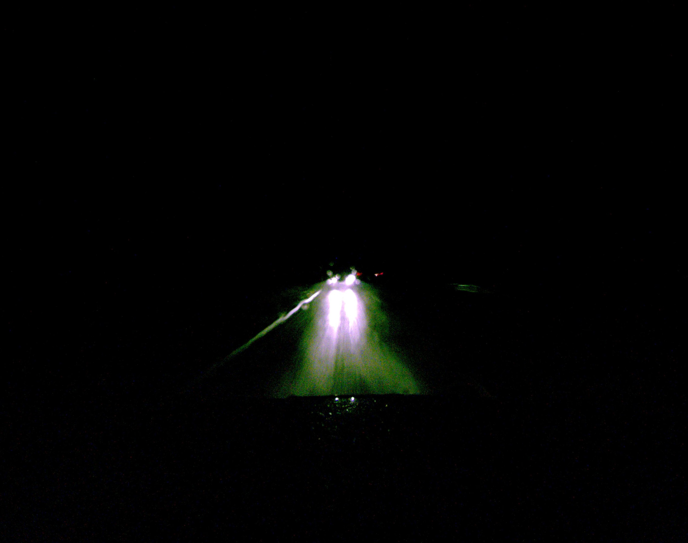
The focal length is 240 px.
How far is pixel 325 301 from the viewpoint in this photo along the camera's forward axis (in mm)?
13908

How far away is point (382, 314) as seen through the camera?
9.31 m

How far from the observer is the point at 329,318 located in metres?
8.69

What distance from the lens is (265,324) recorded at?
23.4 ft

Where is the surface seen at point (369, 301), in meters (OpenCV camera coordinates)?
(1.33, 1.51, 13.13)

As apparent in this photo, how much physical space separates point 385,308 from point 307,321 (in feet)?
12.8

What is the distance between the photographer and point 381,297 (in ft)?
50.2

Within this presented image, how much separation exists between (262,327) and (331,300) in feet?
24.6

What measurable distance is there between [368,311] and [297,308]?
314 centimetres

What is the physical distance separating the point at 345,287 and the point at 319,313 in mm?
14737

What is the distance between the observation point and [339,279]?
24.3m

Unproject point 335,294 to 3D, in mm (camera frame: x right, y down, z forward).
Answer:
(-758, 1486, 17734)

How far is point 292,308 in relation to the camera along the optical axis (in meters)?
10.3

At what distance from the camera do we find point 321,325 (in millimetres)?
7748

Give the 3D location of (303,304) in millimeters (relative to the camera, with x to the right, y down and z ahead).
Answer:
(-2067, 1506, 11945)

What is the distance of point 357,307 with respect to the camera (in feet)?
36.7
